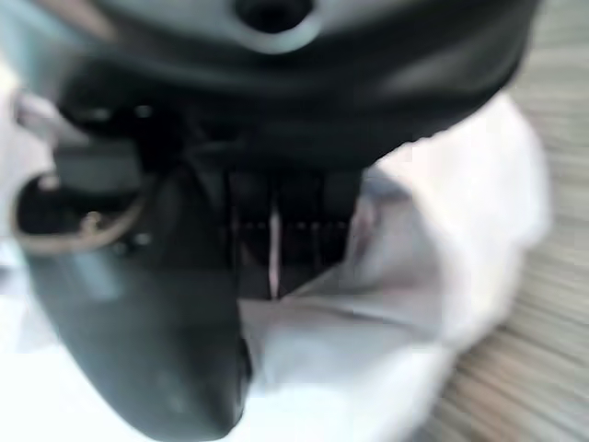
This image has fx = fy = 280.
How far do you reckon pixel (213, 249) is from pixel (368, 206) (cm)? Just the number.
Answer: 14.4
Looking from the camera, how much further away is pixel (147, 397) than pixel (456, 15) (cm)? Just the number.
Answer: 2.1
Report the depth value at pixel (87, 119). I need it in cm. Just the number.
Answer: 5.1
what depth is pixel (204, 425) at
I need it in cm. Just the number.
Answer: 7.1
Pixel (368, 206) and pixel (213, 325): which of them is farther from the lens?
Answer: pixel (368, 206)
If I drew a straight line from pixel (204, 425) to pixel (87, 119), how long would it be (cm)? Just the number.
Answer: 7.5
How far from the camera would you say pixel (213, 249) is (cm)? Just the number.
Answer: 6.3
